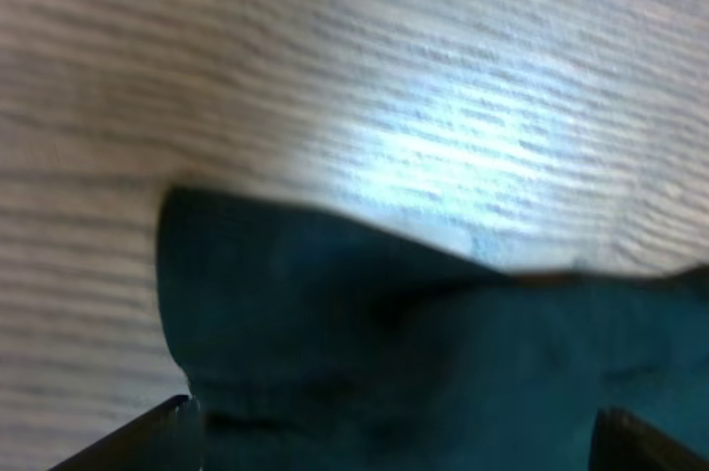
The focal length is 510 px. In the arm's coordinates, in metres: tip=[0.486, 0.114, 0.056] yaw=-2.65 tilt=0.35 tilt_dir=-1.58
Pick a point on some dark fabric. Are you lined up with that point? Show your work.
Dark fabric: pixel (404, 377)
Spot straight below the gripper: (362, 325)
Gap right in the picture ~ 0.013 m
Gap up in the picture ~ -0.017 m
Picture right, in the arm's axes = (cos(yaw), sin(yaw)) = (cos(-2.65), sin(-2.65)) = (-0.882, -0.472)
Picture up, in the arm's axes = (-sin(yaw), cos(yaw)) = (0.472, -0.882)
Move = gap right * picture right + gap up * picture up = 0.013 * (-0.882, -0.472) + (-0.017) * (0.472, -0.882) = (-0.019, 0.009) m
Target = tip + move = (0.486, 0.114) + (-0.019, 0.009) = (0.467, 0.123) m
Length of the move = sqrt((-0.019)**2 + 0.009**2) = 0.021 m
Lined up (within 0.02 m)? 0.021 >= 0.02, so no
